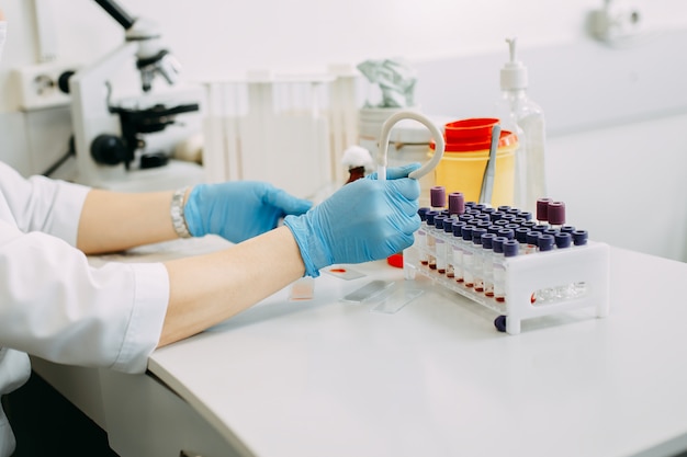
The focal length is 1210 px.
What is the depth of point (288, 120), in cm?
176.2
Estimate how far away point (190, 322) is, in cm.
124.9
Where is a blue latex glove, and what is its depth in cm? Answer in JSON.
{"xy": [359, 221], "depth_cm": 130.3}
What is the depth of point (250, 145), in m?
1.802
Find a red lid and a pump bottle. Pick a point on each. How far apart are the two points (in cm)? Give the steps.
Red lid: pixel (477, 145), depth: about 141.9 cm
Pump bottle: pixel (524, 128), depth: about 151.6 cm
Offset in the image plane: about 7.4 cm
Depth offset = 151.6 - 141.9 = 9.7 cm
Straight-line distance = sqrt(offset in the image plane^2 + depth offset^2) = sqrt(7.4^2 + 9.7^2) = 12.2 cm
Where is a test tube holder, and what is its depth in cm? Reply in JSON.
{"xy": [533, 282], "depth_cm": 121.9}
